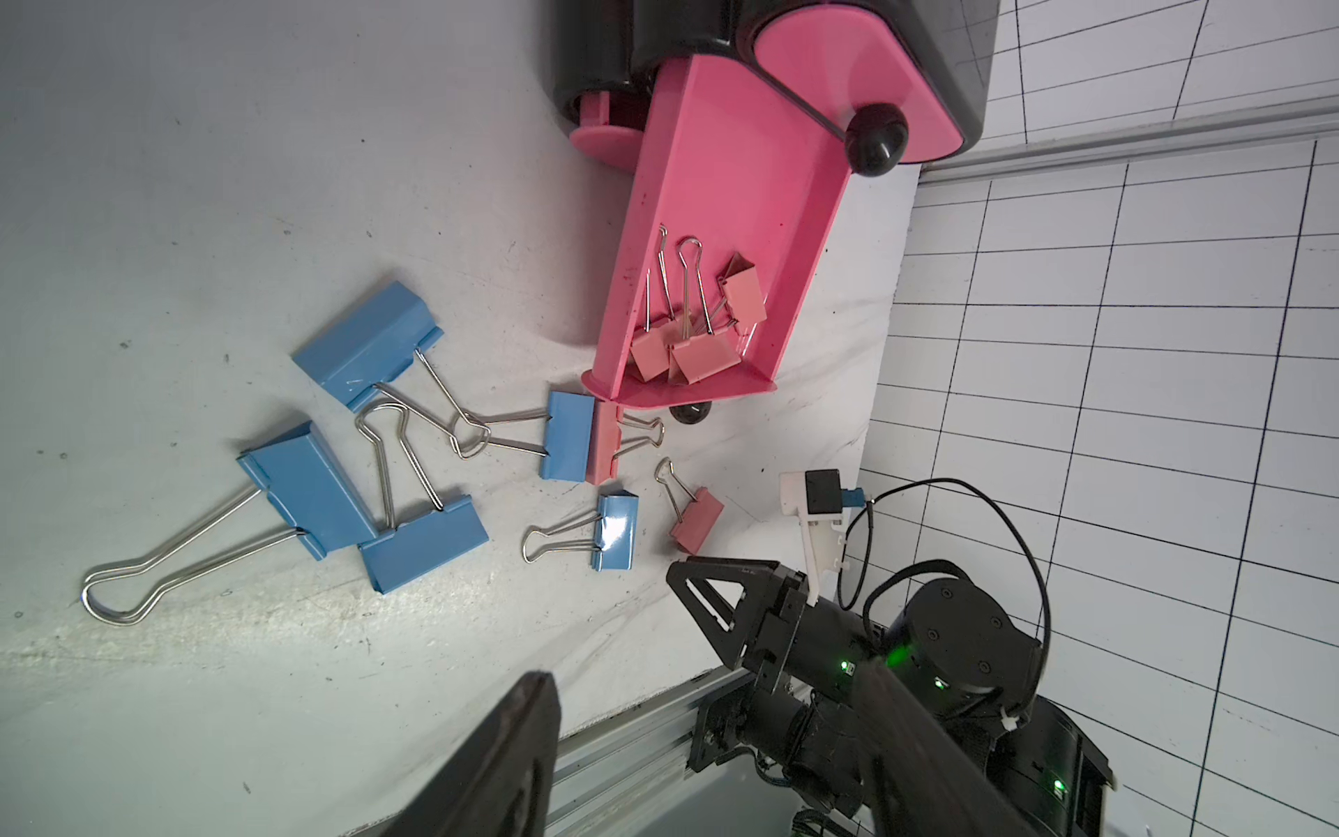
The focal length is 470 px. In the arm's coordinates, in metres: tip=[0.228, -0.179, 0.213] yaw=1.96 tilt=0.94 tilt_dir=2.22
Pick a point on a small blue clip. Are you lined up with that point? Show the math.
Small blue clip: pixel (360, 356)
Going straight down, the gripper lands at: (352, 478)
Offset right in the image ≈ 0.011 m
Offset up in the image ≈ 0.047 m
Image right, in the arm's axes = (cos(yaw), sin(yaw)) = (cos(1.96), sin(1.96)) = (-0.379, 0.925)
Image up, in the arm's axes = (-sin(yaw), cos(yaw)) = (-0.925, -0.379)
Move = offset right × image right + offset up × image up = 0.011 × (-0.379, 0.925) + 0.047 × (-0.925, -0.379) = (-0.048, -0.008) m
Target = tip + move = (0.228, -0.179) + (-0.048, -0.008) = (0.180, -0.187) m
Distance to move = √((-0.048)² + (-0.008)²) = 0.049 m
Lined up (within 0.02 m)? 0.049 ≥ 0.02, so no
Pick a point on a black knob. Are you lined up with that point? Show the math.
Black knob: pixel (876, 132)
Going straight down, the gripper lands at: (352, 478)
Offset right in the image ≈ 0.191 m
Offset up in the image ≈ 0.139 m
Image right, in the arm's axes = (cos(yaw), sin(yaw)) = (cos(1.96), sin(1.96)) = (-0.379, 0.925)
Image up, in the arm's axes = (-sin(yaw), cos(yaw)) = (-0.925, -0.379)
Move = offset right × image right + offset up × image up = 0.191 × (-0.379, 0.925) + 0.139 × (-0.925, -0.379) = (-0.201, 0.124) m
Target = tip + move = (0.228, -0.179) + (-0.201, 0.124) = (0.027, -0.055) m
Distance to move = √((-0.201)² + 0.124²) = 0.236 m
Lined up (within 0.02 m)? 0.236 ≥ 0.02, so no
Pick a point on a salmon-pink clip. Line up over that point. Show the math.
Salmon-pink clip: pixel (699, 515)
Going straight down, the gripper lands at: (352, 478)
Offset right in the image ≈ 0.254 m
Offset up in the image ≈ -0.114 m
Image right, in the arm's axes = (cos(yaw), sin(yaw)) = (cos(1.96), sin(1.96)) = (-0.379, 0.925)
Image up, in the arm's axes = (-sin(yaw), cos(yaw)) = (-0.925, -0.379)
Move = offset right × image right + offset up × image up = 0.254 × (-0.379, 0.925) + (-0.114) × (-0.925, -0.379) = (0.009, 0.278) m
Target = tip + move = (0.228, -0.179) + (0.009, 0.278) = (0.237, 0.099) m
Distance to move = √(0.009² + 0.278²) = 0.278 m
Lined up already (within 0.02 m)? 0.278 ≥ 0.02, so no
